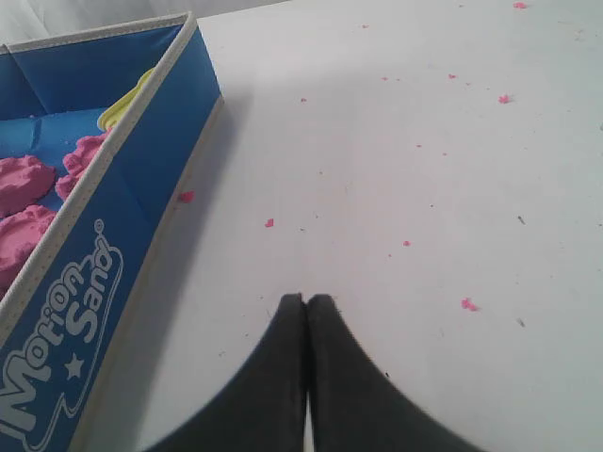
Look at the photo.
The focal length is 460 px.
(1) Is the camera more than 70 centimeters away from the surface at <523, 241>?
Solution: nope
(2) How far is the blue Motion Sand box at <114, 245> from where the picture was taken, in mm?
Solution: 286 millimeters
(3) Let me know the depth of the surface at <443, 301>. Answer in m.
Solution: 0.264 meters
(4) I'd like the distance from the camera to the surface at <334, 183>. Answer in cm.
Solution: 35.6 centimeters
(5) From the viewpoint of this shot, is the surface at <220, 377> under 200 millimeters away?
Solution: nope
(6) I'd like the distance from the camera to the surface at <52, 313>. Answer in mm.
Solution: 231 millimeters
